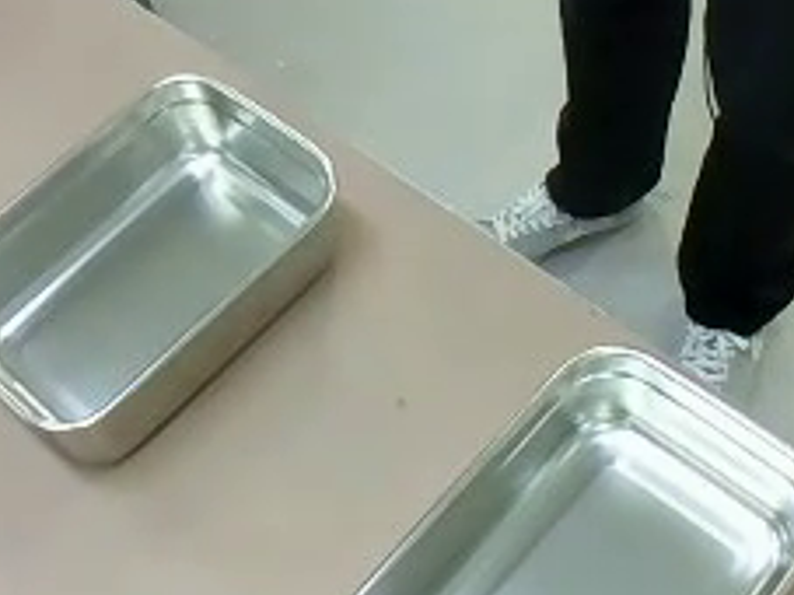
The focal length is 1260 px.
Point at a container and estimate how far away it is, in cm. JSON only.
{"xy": [138, 267], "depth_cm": 62.8}
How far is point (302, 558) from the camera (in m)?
0.539
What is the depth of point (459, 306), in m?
0.597
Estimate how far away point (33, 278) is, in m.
0.620
